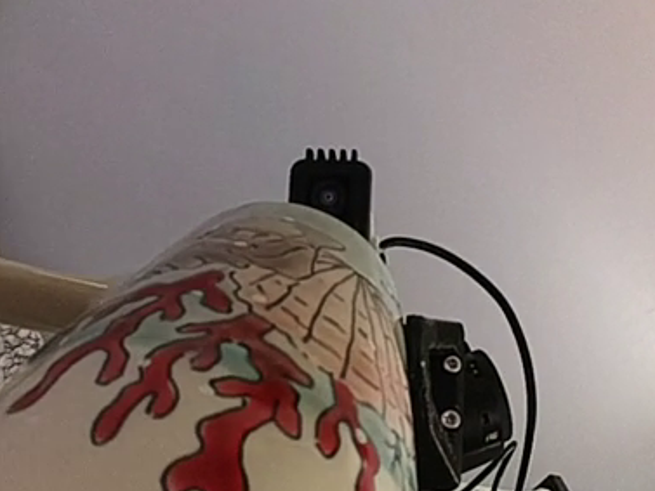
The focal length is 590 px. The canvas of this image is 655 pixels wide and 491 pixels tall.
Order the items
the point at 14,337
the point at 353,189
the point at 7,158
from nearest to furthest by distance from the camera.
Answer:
the point at 353,189 → the point at 14,337 → the point at 7,158

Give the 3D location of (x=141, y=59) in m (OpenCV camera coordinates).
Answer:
(-0.209, -0.203, 0.608)

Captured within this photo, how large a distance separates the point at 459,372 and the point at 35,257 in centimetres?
58.1

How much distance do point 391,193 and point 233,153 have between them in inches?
6.94

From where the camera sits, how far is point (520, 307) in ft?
2.13

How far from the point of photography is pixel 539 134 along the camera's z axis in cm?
62.1

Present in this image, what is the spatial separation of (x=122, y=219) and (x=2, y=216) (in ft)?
0.52

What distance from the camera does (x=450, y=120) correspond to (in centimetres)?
61.9

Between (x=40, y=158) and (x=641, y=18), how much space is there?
2.392 ft

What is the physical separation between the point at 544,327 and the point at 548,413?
11.5 cm

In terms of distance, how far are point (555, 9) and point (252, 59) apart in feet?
1.14

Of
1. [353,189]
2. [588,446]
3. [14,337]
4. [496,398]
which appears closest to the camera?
[353,189]

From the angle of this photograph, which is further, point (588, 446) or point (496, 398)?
point (588, 446)

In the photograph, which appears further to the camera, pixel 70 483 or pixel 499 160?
pixel 499 160

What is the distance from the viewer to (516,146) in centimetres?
62.3

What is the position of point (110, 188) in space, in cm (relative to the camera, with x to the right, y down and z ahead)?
(-24.4, -6.3, 62.7)

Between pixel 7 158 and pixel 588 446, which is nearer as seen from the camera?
pixel 7 158

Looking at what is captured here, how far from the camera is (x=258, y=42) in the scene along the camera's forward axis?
606 mm

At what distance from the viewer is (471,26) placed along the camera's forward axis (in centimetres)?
60.4

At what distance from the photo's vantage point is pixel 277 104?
2.019 feet

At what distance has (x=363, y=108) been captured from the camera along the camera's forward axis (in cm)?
61.6

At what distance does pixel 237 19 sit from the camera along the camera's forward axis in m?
0.60

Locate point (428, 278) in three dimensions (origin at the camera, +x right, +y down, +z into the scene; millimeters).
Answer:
(112, 37, 648)
